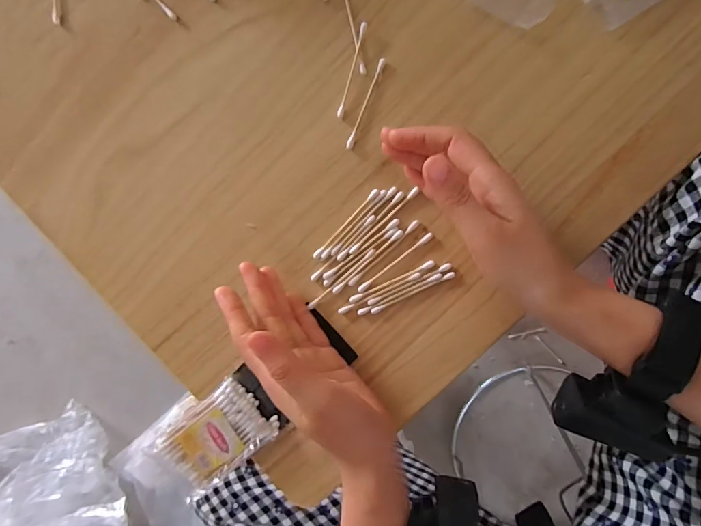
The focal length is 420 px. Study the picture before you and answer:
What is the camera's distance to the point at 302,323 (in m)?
0.312

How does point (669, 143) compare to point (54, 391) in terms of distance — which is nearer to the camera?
point (669, 143)

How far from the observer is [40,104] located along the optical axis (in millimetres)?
354

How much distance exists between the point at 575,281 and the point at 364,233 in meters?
0.149

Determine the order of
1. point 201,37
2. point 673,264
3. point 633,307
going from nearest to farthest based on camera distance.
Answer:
point 633,307 < point 673,264 < point 201,37

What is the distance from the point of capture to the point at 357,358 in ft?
1.050

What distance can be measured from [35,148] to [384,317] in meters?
0.307

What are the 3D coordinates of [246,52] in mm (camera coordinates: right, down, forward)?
(-76, -157, 321)

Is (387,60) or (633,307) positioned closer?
(633,307)

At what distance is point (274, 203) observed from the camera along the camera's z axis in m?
0.324

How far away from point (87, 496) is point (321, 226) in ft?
2.965

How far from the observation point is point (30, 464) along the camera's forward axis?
90.2 cm

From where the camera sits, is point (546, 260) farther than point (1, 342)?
No

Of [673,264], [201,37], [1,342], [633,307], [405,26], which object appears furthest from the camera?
[1,342]

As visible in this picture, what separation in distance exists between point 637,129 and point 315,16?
0.805 feet

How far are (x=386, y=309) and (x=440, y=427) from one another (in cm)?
53.7

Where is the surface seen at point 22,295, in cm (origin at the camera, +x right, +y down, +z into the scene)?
(-69.0, 7.0, 96.4)

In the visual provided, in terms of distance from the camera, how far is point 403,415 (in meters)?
0.320

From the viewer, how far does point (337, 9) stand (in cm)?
30.8

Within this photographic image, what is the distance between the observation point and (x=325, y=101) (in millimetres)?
311

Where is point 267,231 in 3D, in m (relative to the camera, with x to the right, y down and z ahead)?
(-0.062, -0.024, 0.327)

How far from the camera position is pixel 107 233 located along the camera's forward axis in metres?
0.353

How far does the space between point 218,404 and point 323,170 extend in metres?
0.198
